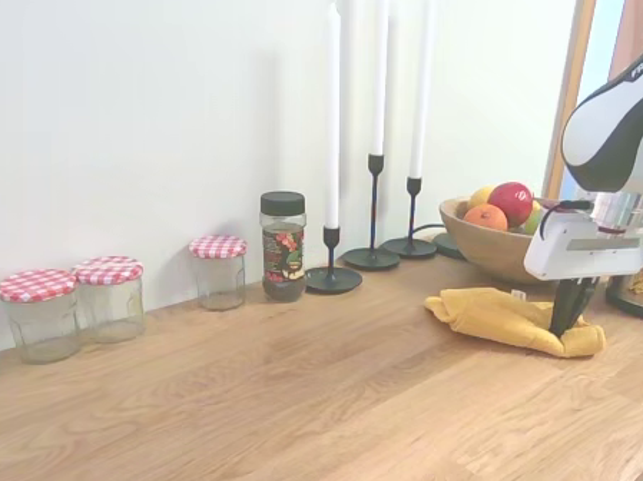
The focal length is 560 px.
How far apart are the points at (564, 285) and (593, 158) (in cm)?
23.5
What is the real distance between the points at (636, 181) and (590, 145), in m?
0.060
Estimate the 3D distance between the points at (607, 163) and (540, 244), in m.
0.153
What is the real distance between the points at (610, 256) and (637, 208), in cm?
8.1
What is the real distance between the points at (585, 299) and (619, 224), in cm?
12.3
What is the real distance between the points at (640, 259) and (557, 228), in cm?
18.2
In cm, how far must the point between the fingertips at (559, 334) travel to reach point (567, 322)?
2.9
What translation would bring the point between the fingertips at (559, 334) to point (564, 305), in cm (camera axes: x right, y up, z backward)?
-0.4, 3.9, 3.4
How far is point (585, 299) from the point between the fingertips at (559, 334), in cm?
6.1
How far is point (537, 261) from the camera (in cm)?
67.1
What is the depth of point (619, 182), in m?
0.546
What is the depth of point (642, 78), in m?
0.491
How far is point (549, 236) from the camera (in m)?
0.658
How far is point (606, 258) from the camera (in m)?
0.716
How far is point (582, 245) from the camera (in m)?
0.685
